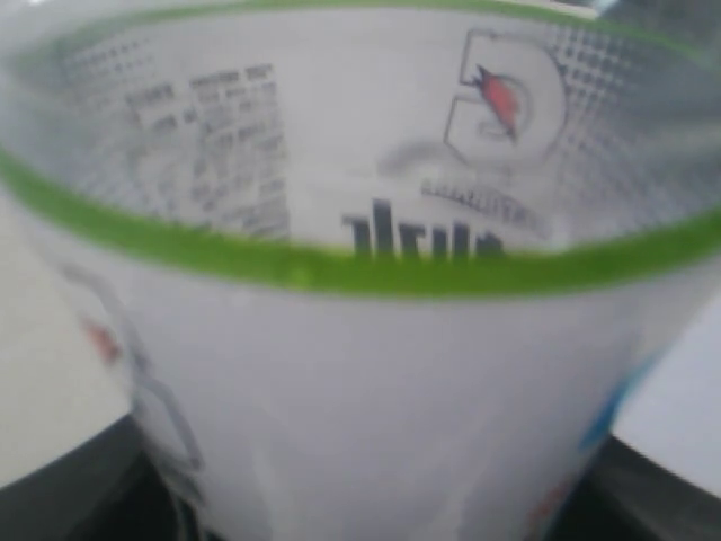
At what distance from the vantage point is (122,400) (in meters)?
0.25

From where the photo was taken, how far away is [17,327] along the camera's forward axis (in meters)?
0.29

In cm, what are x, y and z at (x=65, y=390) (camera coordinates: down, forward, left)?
(6.6, 25.5, 13.3)

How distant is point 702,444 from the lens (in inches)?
9.25

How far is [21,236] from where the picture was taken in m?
0.35

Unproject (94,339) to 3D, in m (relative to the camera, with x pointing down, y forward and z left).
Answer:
(0.047, 0.278, 0.131)

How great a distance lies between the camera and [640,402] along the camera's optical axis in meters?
0.25

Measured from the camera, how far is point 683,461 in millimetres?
229

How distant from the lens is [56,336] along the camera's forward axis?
0.28 metres

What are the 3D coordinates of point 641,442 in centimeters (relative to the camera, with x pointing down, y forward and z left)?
(8.3, 23.6, -11.9)

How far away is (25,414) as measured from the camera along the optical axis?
0.805ft

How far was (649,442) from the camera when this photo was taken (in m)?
0.24
